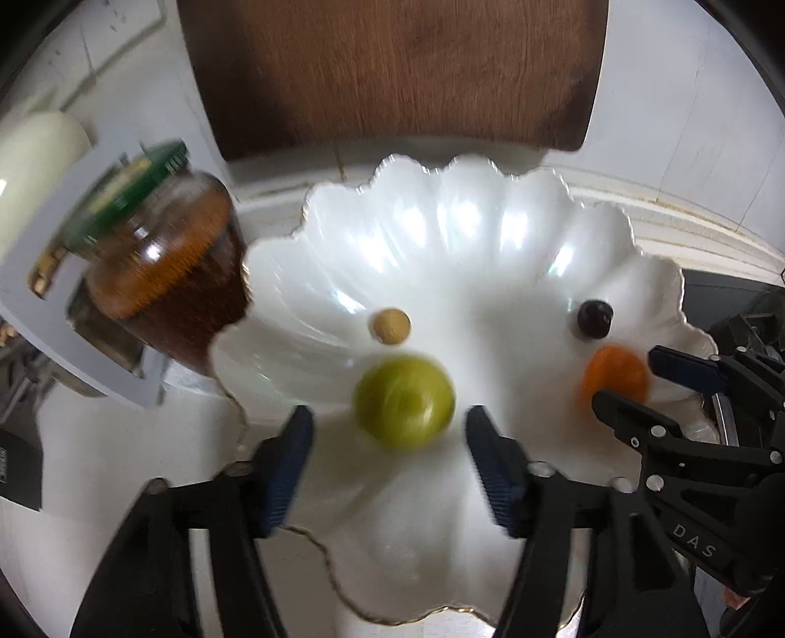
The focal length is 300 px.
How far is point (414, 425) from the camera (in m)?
0.120
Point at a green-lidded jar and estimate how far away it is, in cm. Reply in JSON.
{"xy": [156, 231], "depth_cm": 10.2}
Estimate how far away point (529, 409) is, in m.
0.163
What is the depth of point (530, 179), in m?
0.194
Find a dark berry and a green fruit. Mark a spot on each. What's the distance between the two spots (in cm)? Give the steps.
Dark berry: at (595, 315), depth ≈ 16.7 cm
Green fruit: at (405, 399), depth ≈ 12.1 cm
Gap in the image plane ≈ 13.7 cm
Depth gap = 16.7 - 12.1 = 4.6 cm
Total distance = √(gap in the image plane² + depth gap²) = √(13.7² + 4.6²) = 14.5 cm
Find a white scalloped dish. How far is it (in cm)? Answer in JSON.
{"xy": [489, 260], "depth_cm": 22.0}
